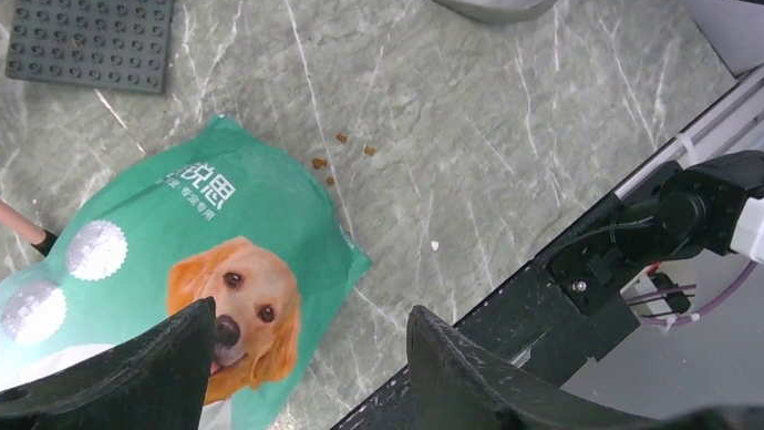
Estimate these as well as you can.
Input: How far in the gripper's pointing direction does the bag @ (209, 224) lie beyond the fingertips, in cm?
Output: 15.1 cm
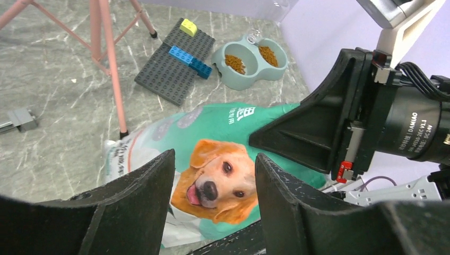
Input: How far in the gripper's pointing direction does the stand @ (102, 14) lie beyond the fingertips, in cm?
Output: 28.5 cm
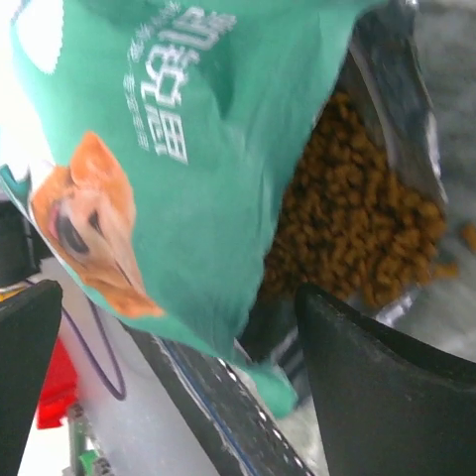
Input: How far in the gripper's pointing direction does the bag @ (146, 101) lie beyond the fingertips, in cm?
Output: 5.2 cm
